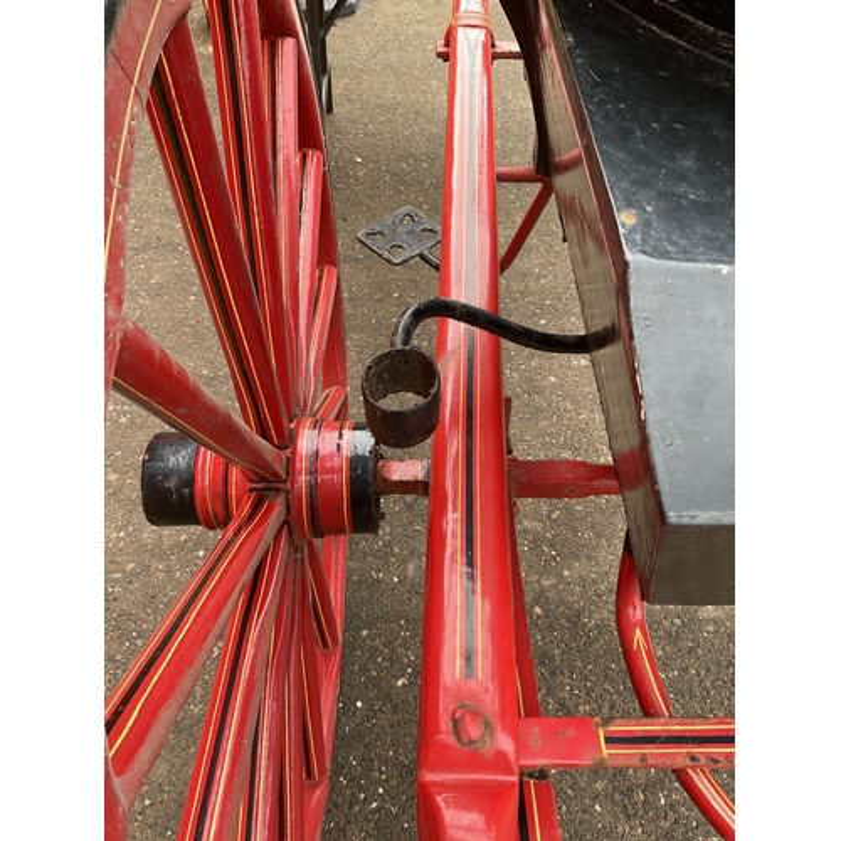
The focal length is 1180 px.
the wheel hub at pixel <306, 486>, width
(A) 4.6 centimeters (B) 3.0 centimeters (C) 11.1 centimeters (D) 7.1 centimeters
(C)
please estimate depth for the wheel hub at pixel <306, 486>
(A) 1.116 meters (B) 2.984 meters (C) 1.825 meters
(A)
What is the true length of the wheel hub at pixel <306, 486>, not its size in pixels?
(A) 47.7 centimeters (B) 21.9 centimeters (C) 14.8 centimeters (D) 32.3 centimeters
(B)
